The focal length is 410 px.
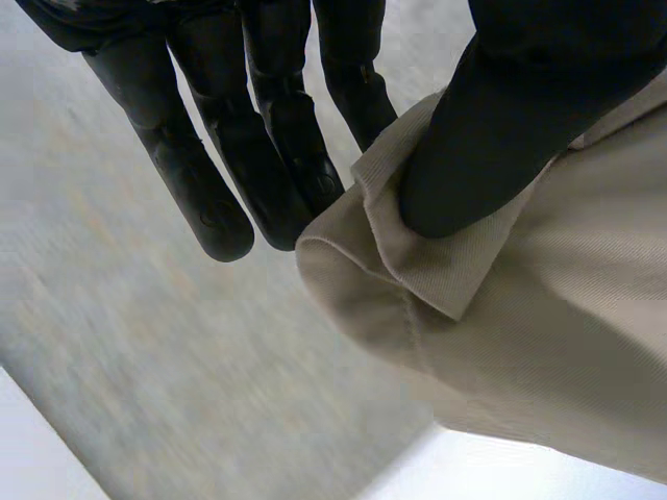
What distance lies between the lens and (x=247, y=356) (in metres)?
0.626

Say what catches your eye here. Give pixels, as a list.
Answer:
- shorts [490,314]

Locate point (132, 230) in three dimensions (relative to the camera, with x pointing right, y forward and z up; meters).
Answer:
(-0.307, 0.620, 0.035)

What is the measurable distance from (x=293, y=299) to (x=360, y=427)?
22.7 cm

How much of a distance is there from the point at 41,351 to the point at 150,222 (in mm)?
242

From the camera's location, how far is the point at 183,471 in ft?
1.972

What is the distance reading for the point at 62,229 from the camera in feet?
1.989

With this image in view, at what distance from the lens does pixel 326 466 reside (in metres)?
0.629

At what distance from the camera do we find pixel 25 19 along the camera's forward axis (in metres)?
0.622

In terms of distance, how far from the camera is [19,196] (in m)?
0.602

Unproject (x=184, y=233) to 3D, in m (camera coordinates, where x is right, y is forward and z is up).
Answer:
(-0.230, 0.629, 0.030)

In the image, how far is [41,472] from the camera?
521mm

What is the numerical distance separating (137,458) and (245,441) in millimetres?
157

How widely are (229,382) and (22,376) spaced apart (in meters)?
0.293

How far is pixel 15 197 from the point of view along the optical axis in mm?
602
